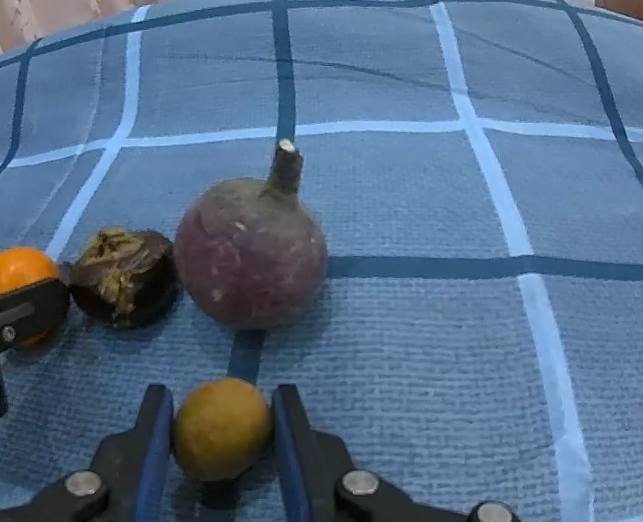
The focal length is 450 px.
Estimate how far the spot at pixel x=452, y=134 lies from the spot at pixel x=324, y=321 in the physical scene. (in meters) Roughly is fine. 0.14
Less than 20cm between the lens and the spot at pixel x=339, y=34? No.
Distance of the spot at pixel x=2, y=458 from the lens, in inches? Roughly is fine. 4
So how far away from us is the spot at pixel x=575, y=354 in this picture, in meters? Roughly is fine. 0.14
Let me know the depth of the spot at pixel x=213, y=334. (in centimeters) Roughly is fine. 15
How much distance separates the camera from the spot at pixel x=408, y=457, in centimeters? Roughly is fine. 12
